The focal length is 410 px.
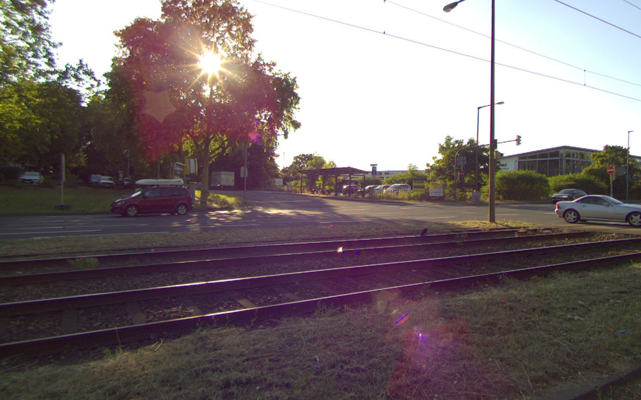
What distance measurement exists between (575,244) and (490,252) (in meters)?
3.63

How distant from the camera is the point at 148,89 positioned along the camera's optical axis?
28.9 metres

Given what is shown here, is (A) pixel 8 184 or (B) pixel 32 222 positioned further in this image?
(A) pixel 8 184

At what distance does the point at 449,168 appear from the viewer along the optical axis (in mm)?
48120

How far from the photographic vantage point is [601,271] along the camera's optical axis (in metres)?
7.07

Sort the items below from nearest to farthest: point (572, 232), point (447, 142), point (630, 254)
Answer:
point (630, 254), point (572, 232), point (447, 142)

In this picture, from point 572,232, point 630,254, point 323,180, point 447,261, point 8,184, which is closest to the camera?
point 447,261

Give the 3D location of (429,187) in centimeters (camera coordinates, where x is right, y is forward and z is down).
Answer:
(1178, 4470, -130)

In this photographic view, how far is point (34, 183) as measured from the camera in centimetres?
4126

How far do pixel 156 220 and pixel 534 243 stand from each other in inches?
557

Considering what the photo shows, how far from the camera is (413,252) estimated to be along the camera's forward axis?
9589 millimetres

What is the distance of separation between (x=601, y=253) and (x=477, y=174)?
40.1 metres

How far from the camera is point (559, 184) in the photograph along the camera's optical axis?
58710mm

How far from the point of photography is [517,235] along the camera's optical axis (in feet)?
43.4

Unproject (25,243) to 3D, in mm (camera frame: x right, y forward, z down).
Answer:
(-6421, 8612, 913)

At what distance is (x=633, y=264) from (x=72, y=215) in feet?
69.2

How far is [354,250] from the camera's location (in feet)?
31.3

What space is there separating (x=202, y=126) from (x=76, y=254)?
4053 cm

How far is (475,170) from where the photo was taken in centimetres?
4688

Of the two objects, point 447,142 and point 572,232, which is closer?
point 572,232

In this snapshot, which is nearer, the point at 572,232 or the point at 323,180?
the point at 572,232

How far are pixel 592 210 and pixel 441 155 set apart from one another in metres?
28.2

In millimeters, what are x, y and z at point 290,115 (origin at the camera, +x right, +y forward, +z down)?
(-3451, 46181, -9298)
